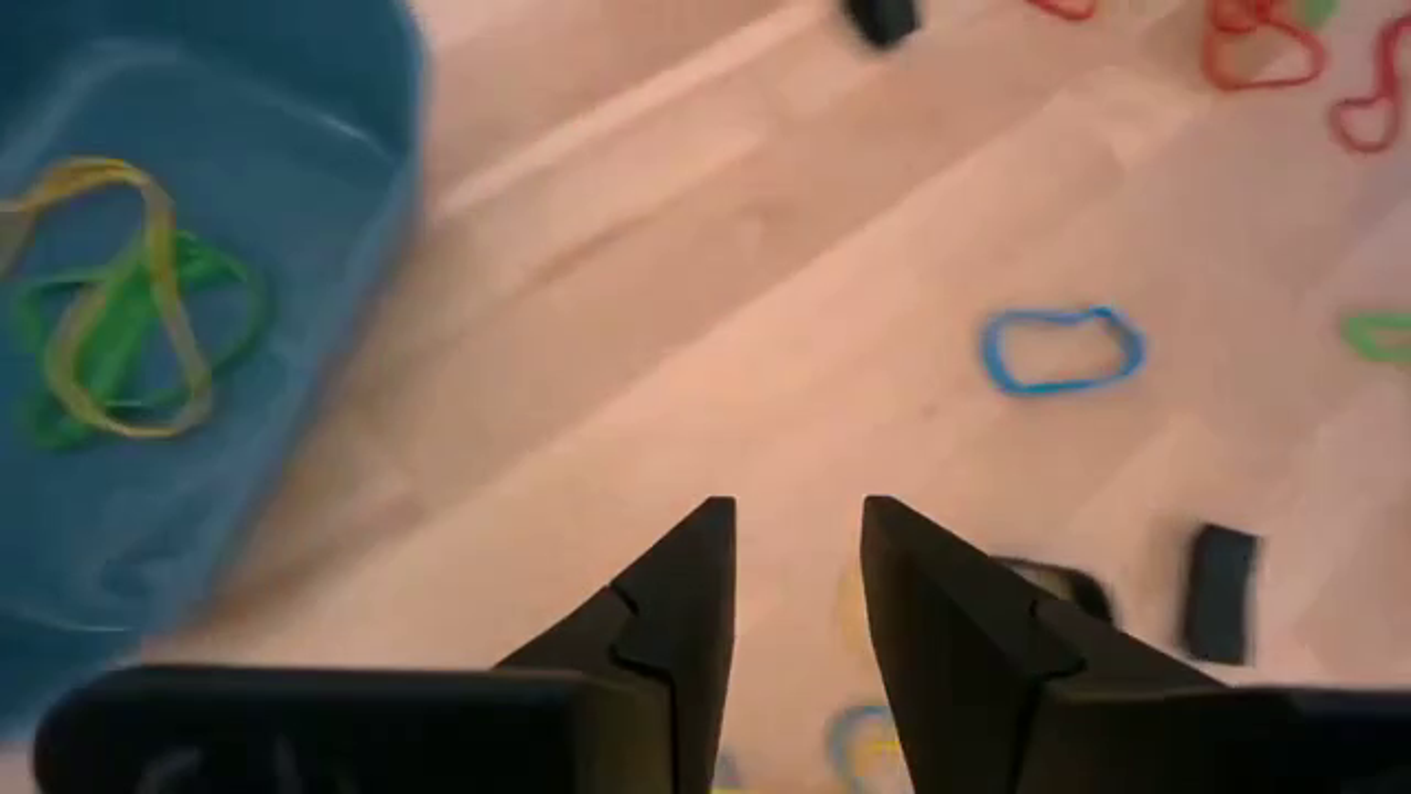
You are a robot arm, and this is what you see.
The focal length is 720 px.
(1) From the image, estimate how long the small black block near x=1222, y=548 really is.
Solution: 5.0cm
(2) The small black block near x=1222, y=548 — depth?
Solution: 27.5cm
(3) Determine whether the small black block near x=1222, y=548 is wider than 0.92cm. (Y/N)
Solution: Y
